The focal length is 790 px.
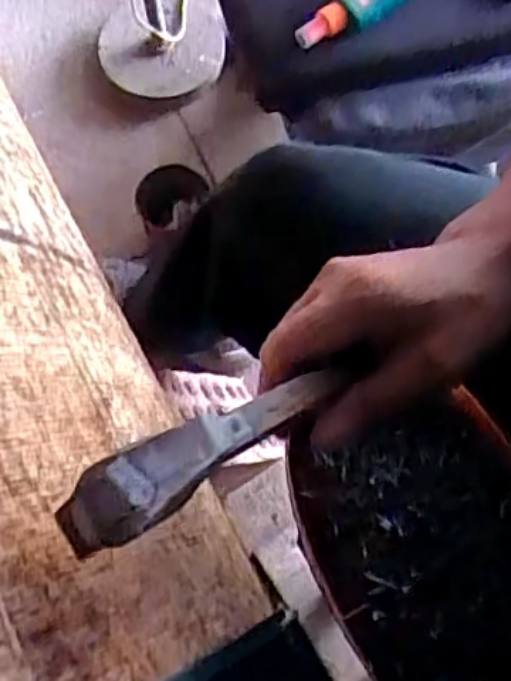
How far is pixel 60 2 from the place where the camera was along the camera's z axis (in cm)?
113.8

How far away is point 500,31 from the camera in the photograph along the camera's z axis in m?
0.80

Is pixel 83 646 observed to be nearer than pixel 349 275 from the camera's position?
Yes

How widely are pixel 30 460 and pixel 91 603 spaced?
0.07m

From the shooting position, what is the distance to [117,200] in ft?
3.78

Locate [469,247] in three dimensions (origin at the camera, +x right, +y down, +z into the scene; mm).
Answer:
(104, -45, 385)

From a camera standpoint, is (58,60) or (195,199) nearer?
(195,199)

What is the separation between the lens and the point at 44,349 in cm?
38.8

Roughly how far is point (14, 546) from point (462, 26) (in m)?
0.69

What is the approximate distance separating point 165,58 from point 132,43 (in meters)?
0.05

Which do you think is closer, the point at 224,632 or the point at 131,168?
the point at 224,632

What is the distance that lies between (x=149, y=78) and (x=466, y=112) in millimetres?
471

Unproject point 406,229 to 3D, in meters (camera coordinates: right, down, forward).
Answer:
(0.117, -0.086, 0.612)

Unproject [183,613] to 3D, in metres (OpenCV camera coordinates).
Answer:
(-0.032, 0.121, 0.352)

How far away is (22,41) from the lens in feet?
3.61

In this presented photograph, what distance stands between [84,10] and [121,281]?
446 mm

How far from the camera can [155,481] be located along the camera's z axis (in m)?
0.26

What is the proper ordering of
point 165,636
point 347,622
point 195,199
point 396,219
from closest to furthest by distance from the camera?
point 165,636 → point 347,622 → point 396,219 → point 195,199

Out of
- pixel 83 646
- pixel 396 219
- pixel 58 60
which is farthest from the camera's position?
pixel 58 60

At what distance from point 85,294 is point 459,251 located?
215 mm

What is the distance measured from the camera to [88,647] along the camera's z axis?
306 millimetres

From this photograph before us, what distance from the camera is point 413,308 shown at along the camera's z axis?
35.9cm

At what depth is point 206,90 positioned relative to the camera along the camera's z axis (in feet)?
3.56
